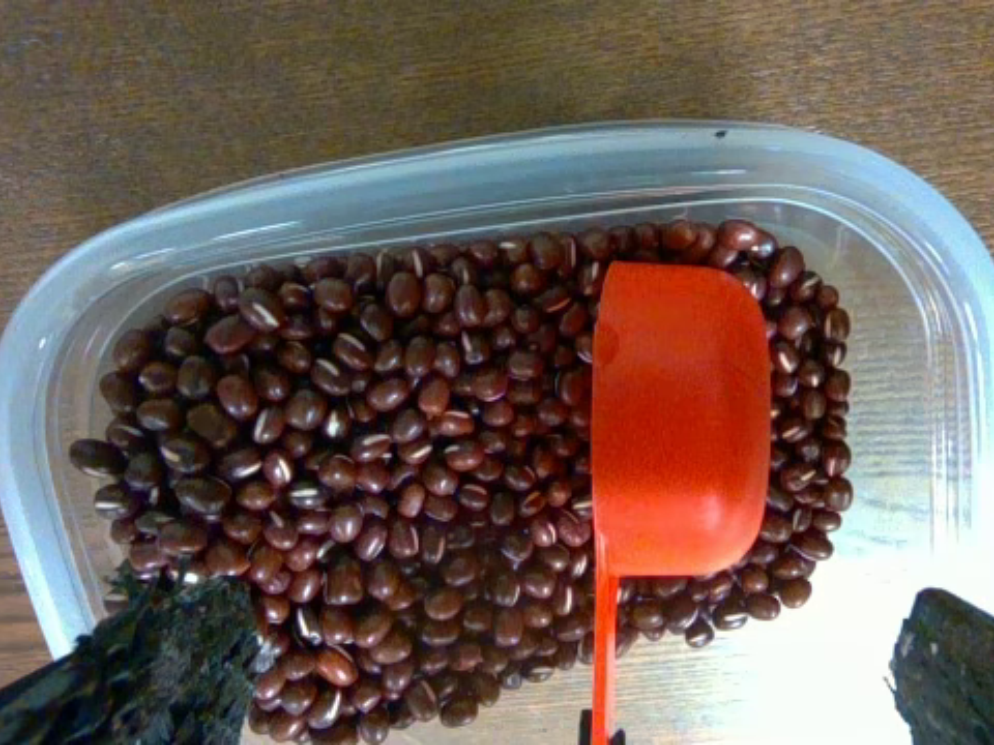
Can you confirm the jaws are lined up with the orange scoop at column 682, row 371 to within 10 mm? Yes or no? -> no
How much left-right adjustment before the fingers are lined up with the bowl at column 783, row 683 (mm)? -> 57 mm right
How far off is the bowl from whoever took this picture (mm)? -> ~196 mm
